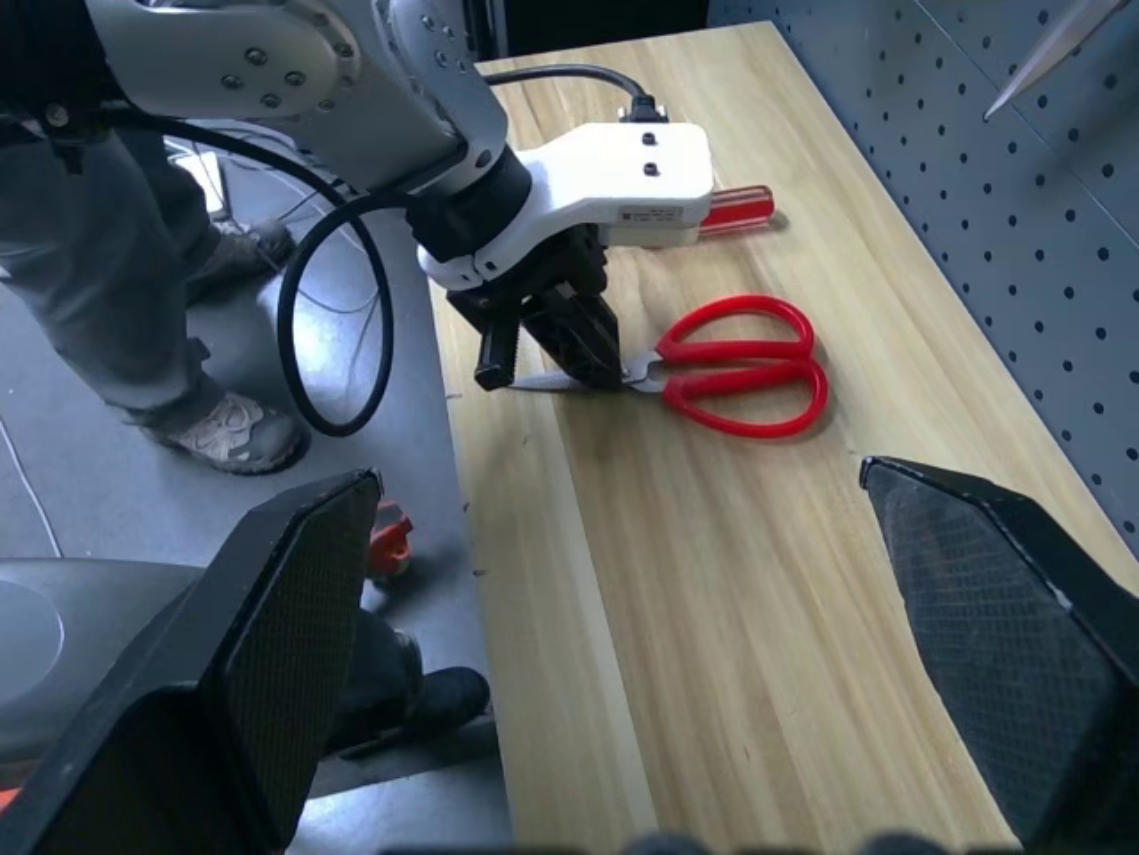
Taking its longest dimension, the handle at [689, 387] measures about 7.2 centimetres.
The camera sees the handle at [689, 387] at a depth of 35.3 centimetres.
